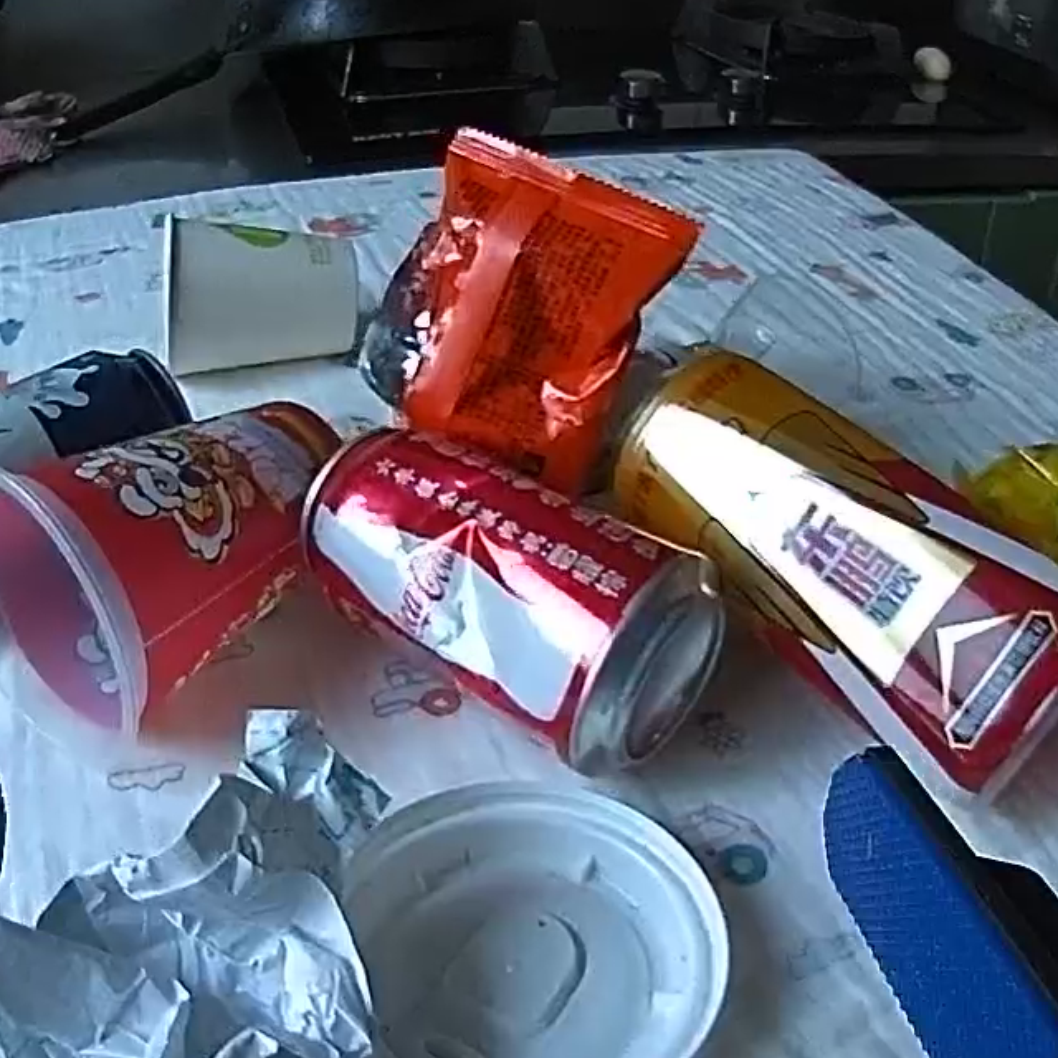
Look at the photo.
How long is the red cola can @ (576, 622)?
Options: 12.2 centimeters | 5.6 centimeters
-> 12.2 centimeters
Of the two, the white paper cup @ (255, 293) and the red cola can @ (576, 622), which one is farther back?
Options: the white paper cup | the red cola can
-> the white paper cup
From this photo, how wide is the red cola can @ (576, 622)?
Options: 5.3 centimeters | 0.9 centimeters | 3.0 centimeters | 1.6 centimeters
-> 5.3 centimeters
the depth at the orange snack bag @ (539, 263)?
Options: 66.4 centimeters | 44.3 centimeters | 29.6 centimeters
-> 29.6 centimeters
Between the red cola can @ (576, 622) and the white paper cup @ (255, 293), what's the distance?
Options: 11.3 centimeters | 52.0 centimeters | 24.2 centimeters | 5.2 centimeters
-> 24.2 centimeters
